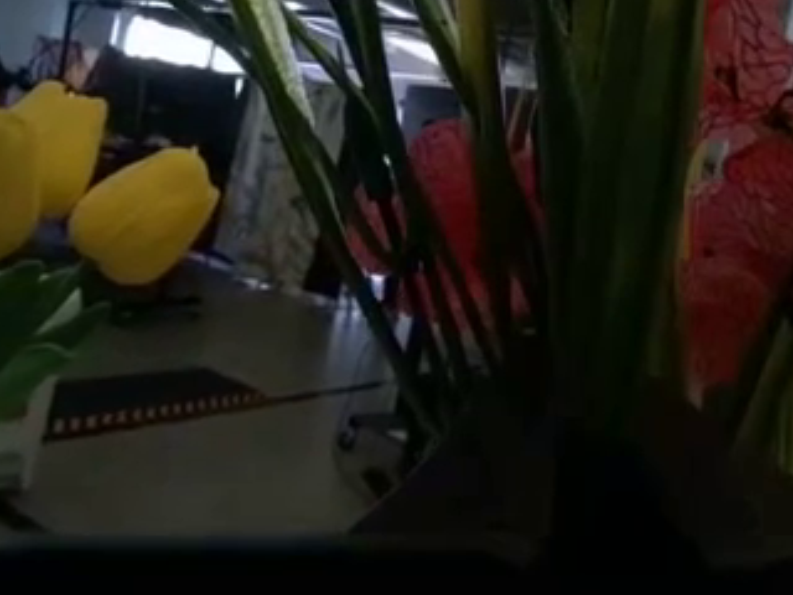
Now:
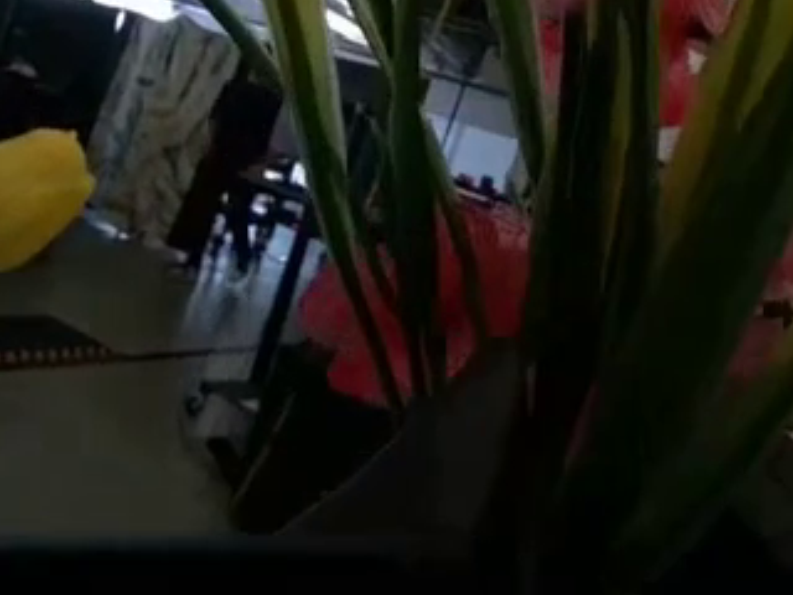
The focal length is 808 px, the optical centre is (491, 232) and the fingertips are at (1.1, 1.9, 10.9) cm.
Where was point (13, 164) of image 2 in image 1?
[143, 181]
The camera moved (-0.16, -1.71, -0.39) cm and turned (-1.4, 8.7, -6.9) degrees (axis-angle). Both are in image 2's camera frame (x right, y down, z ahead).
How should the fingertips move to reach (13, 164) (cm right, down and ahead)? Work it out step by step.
Same point in image 1: (143, 181)
Lens distortion: small
With the camera's turn undone = (143, 181) rotated by (1.4, -8.7, 6.9) degrees = (-4, 103)
Shift in y = 103 − 164 = -61 px
Pixels from centre = 103 − 232 = -129 px
Depth = (focal length × move down − pixels from centre × move ahead) / shift = (808 × (-1.71) − (-129) × (-0.39)) / (-61) = (-1381.68 − 50.31) / (-61) = -1431.99 / (-61) = 23.5 cm
Right of the camera ≈ -14.1 cm
Down from the camera ≈ -2.0 cm
Offset = (right, down, depth) − fingertips = (-14.1, -2.0, 23.5) − (1.1, 1.9, 10.9) = (-15.2, -3.9, 12.6) cm
Would the fingertips close on that exact spot? no
